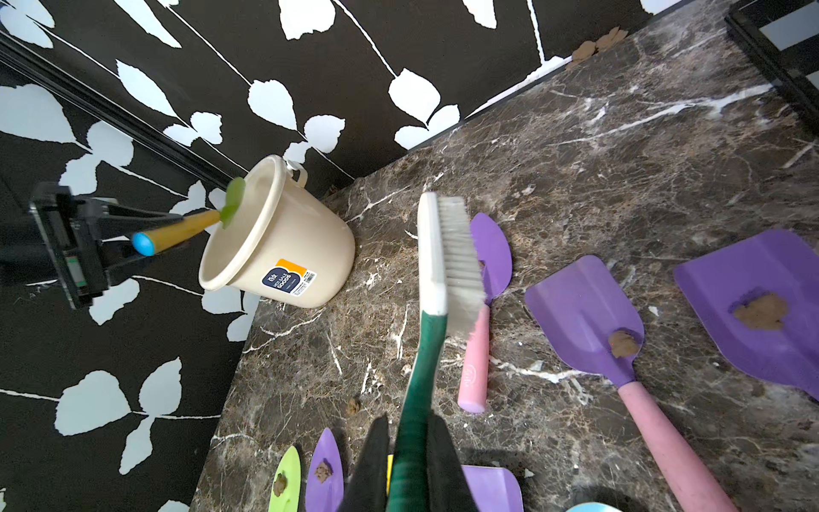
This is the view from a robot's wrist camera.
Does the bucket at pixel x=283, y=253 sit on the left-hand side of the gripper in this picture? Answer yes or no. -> yes
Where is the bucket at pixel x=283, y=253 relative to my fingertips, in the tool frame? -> left: 6.8 inches; down: 3.1 inches; forward: 11.8 inches
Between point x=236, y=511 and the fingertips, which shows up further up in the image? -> the fingertips
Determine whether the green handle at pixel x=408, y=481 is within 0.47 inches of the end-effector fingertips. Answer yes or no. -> no
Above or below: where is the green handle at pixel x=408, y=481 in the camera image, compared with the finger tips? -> below
